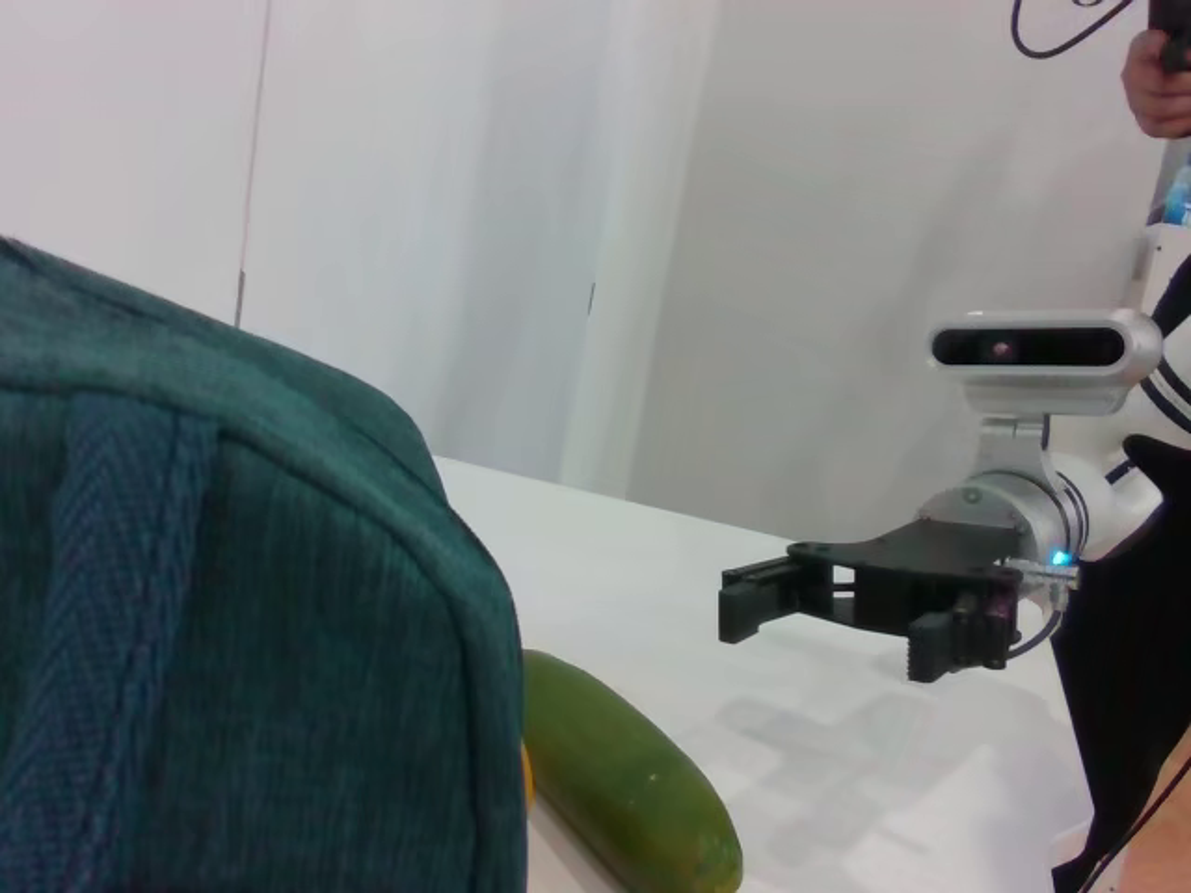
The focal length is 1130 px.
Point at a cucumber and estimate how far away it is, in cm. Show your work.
Location: (624, 784)
Edges: (570, 826), (666, 738)
Apparent span = √((666 - 570)² + (826 - 738)²) = 130 px
True span ≈ 4.8 cm
Distance = focal length · true span / apparent span = 1130 · 4.8 / 130 = 41.7 cm
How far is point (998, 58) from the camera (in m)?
1.517
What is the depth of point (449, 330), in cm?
106.8
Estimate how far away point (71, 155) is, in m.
0.607
